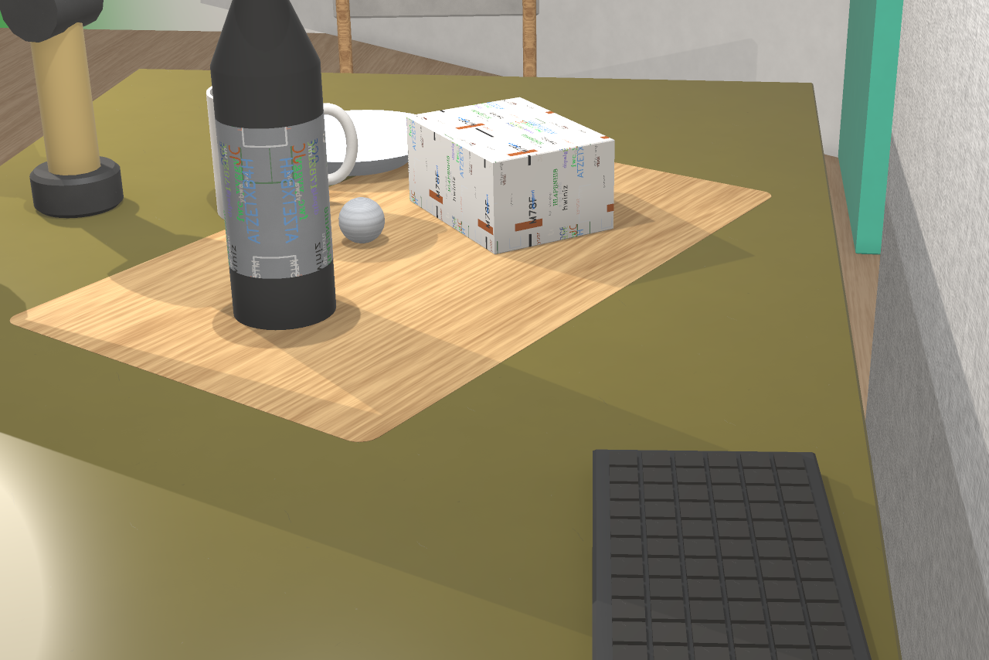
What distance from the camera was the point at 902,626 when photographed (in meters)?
1.439

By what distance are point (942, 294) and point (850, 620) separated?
601mm

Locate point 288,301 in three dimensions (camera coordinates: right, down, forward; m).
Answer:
(-0.147, -0.021, 1.093)

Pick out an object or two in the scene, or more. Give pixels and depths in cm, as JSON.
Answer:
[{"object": "ball", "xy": [361, 220], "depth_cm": 123.7}]

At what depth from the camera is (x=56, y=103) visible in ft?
4.272

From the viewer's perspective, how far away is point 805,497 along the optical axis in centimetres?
84.0

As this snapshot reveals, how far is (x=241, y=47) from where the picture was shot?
102.8cm

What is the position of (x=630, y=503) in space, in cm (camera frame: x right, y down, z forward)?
(7.5, 9.5, 83.7)

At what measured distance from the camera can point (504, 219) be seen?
1.224m

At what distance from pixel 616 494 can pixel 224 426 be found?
0.879ft

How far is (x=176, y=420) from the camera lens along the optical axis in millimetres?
976

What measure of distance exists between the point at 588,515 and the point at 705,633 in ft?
0.481

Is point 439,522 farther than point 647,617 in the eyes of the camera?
Yes

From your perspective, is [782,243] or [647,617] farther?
[782,243]

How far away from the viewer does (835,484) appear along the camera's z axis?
0.886 metres

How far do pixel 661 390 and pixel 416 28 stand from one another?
4.591 m

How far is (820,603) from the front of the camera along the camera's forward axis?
2.449 ft

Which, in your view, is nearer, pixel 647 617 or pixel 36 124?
pixel 647 617
